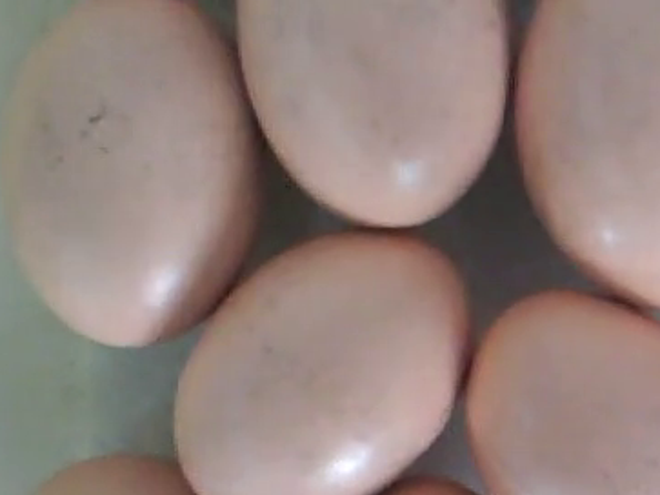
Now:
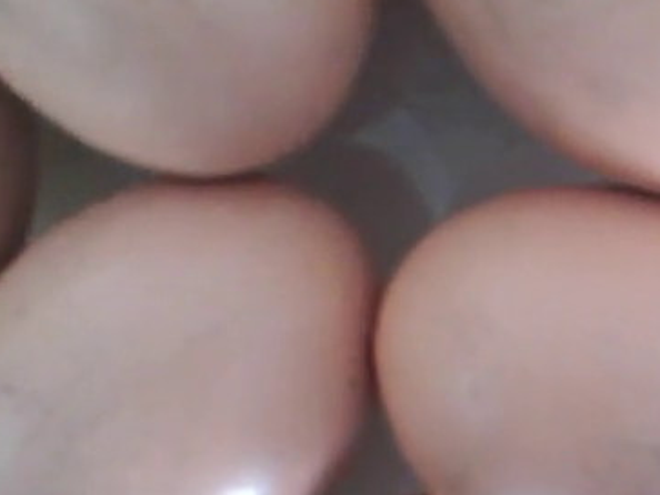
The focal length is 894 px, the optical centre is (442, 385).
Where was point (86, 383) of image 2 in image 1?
[316, 339]
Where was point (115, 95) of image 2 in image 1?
[370, 176]
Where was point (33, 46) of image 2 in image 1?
[331, 140]
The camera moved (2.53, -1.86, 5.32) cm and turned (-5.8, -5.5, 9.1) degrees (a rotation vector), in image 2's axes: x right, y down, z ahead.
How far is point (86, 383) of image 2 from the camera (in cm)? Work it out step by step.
In image 1: (316, 339)
Lens distortion: small
With the camera's turn undone = (316, 339) rotated by (5.8, 5.5, -9.1) degrees = (389, 262)
Disparity in x = 389 − 86 = 303 px
Pixels from centre = 389 − 442 = -53 px
Depth = (focal length × move right − pixels from centre × move ahead) / disparity = (894 × 2.53 − (-53) × 5.32) / 303 = (2261.82 − (-281.96)) / 303 = 2543.78 / 303 = 8.4 cm
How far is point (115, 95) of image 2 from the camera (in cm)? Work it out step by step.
In image 1: (370, 176)
Lens distortion: small
With the camera's turn undone = (370, 176) rotated by (5.8, 5.5, -9.1) degrees = (415, 87)
Disparity in x = 415 − 115 = 300 px
Pixels from centre = 415 − 442 = -27 px
Depth = (focal length × move right − pixels from centre × move ahead) / disparity = (894 × 2.53 − (-27) × 5.32) / 300 = (2261.82 − (-143.64)) / 300 = 2405.46 / 300 = 8.0 cm
